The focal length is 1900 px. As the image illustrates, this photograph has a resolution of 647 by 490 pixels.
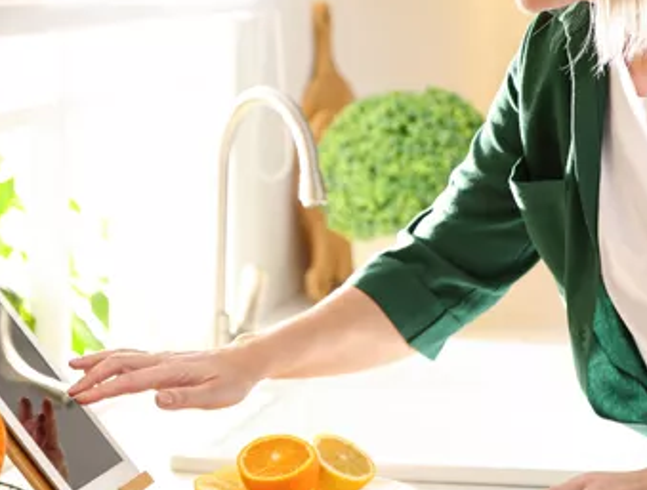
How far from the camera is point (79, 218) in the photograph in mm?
2482

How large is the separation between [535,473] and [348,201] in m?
1.04

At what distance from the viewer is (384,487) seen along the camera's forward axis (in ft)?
5.98

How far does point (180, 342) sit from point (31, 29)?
0.88m

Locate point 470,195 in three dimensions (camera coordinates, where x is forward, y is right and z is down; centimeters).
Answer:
(188, 15, -5)

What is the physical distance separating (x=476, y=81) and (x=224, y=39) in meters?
1.10

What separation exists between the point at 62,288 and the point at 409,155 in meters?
0.72

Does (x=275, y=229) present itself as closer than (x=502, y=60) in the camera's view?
Yes

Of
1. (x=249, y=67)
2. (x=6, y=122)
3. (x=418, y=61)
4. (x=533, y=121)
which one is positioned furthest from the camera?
(x=418, y=61)

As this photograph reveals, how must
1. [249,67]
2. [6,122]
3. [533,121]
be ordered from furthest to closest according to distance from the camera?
[249,67]
[6,122]
[533,121]

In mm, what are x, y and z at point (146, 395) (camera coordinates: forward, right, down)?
(2413, -226, 192)

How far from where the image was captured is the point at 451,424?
234 cm

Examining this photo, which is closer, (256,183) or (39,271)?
(39,271)

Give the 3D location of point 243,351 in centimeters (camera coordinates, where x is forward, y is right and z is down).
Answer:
(179, -8, 10)

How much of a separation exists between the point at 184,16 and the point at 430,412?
1.92 ft

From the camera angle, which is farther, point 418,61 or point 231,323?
point 418,61

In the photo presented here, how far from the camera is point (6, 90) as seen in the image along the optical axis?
90.7 inches

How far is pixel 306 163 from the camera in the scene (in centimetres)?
208

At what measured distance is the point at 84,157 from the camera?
2.47 metres

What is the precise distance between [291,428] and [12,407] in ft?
2.02

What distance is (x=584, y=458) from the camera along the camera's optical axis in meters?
2.07

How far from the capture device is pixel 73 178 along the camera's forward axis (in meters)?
2.43

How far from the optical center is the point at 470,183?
1879mm
